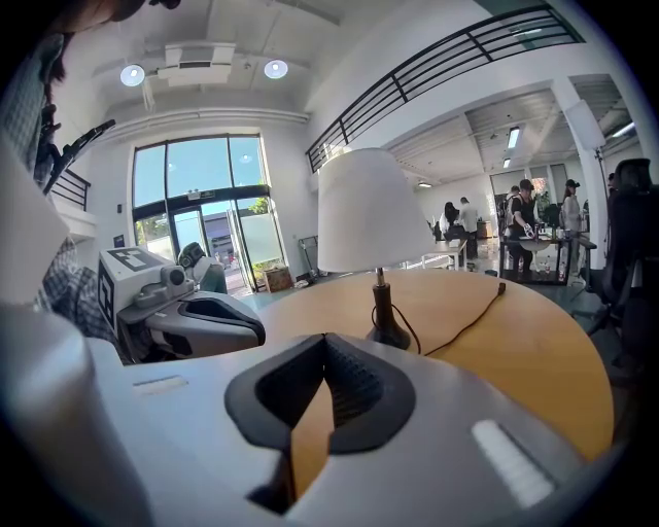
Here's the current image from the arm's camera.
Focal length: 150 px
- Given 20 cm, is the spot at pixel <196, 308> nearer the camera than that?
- yes
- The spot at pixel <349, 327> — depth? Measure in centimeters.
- 38 cm
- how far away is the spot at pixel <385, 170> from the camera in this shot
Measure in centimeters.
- 18 cm
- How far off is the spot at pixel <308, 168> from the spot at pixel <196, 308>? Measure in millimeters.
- 4625 mm
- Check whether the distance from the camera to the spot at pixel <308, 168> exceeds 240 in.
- no
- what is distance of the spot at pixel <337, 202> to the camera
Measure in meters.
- 0.19 m
